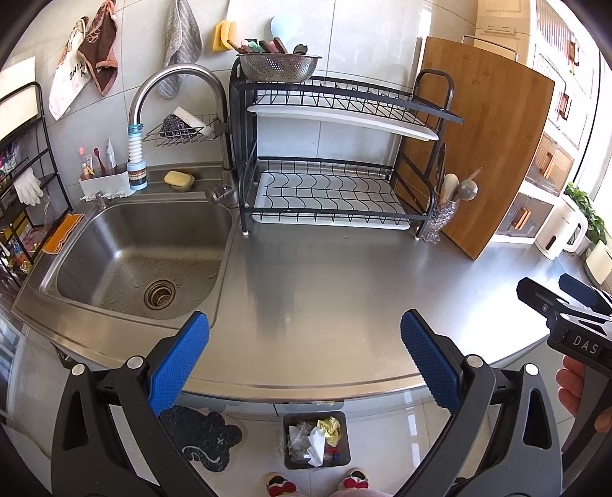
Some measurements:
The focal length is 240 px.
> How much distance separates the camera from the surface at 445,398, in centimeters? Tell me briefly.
From where the picture was taken, the surface at 445,398 is about 6.1 cm away.
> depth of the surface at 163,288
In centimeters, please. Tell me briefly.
Looking through the camera, the surface at 163,288 is about 63.7 cm away.
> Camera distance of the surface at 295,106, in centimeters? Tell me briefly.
Relative to the camera, the surface at 295,106 sits at a depth of 36.7 cm.
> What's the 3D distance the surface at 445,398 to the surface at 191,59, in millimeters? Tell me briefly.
The distance from the surface at 445,398 to the surface at 191,59 is 720 mm.
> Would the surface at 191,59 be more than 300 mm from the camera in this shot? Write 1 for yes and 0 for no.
1
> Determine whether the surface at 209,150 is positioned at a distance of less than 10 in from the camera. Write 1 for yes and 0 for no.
0
